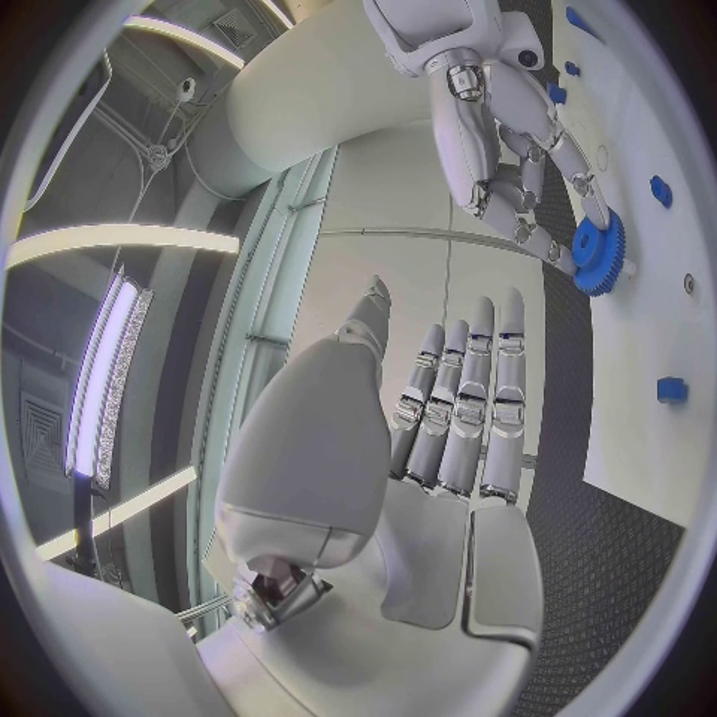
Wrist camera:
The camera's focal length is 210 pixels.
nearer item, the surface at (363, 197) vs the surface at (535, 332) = the surface at (535, 332)
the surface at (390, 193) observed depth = 1144 millimetres
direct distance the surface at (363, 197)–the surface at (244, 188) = 1287 millimetres
